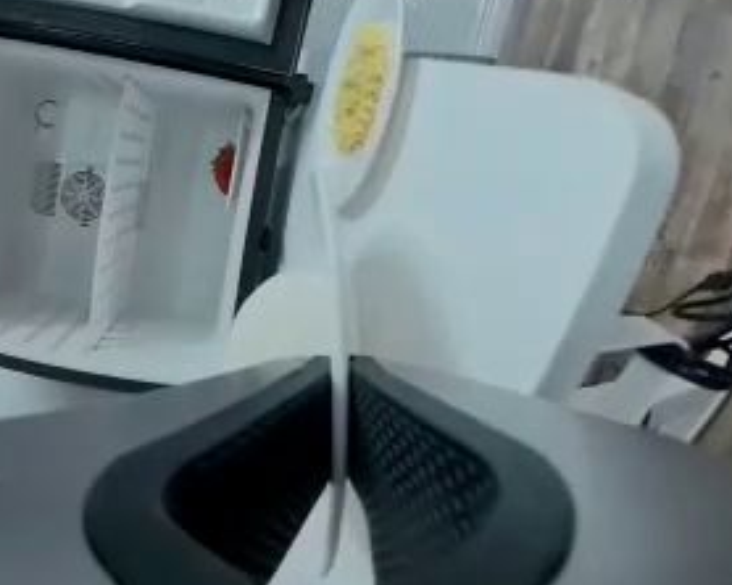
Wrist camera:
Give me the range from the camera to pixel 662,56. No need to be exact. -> 26 inches
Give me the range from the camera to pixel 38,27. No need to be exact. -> 11 inches
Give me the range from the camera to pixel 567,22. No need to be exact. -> 36 inches
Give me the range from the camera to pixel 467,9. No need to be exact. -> 42 inches
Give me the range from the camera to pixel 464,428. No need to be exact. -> 3 inches
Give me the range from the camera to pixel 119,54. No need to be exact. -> 14 inches
